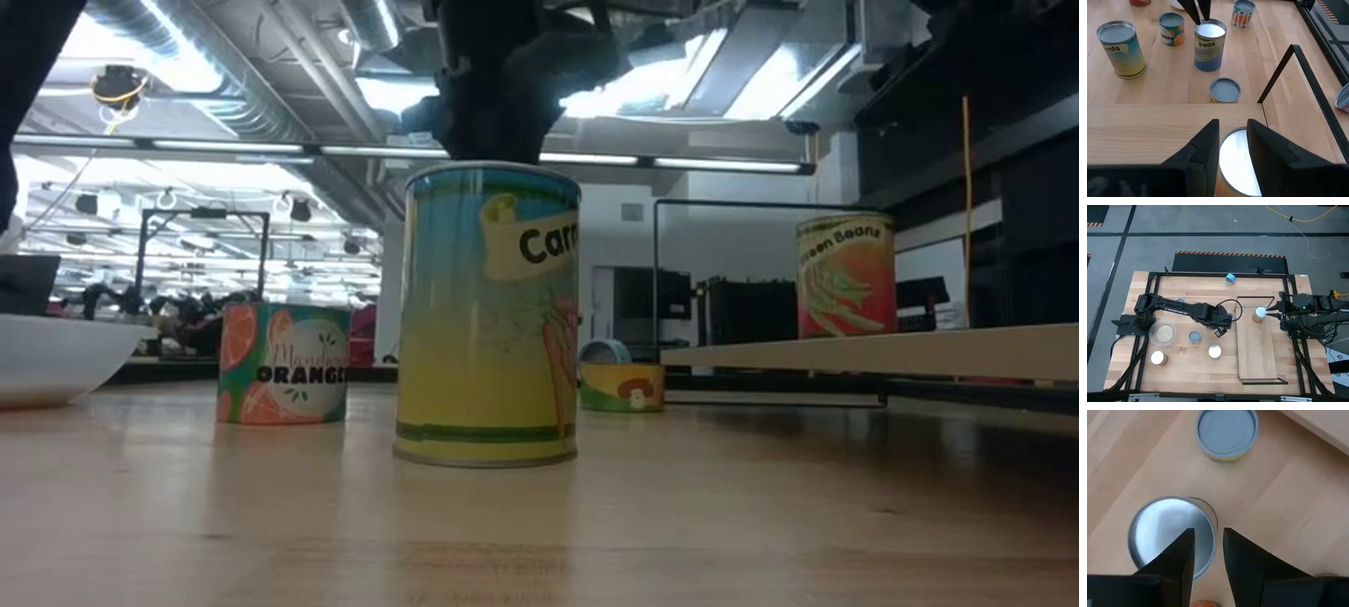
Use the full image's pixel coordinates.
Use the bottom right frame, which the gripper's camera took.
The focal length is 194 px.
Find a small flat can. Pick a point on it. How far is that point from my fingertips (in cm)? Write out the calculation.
Where the fingertips would meet: pixel (1208, 535), depth ~ 11.0 cm
Small flat can: pixel (1227, 427), depth ~ 20.7 cm
Ahead = object depth - fingertip depth = 20.7 - 11.0 = 9.7 cm
Right of the fingertips ~ 3.0 cm
Down from the fingertips ~ -9.9 cm
Total distance = sqrt(ahead**2 + right**2 + down**2) = sqrt(9.7**2 + 3.0**2 + (-9.9)**2) = 14.2 cm
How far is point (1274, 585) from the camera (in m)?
0.052
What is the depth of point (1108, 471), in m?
0.250
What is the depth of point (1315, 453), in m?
0.216
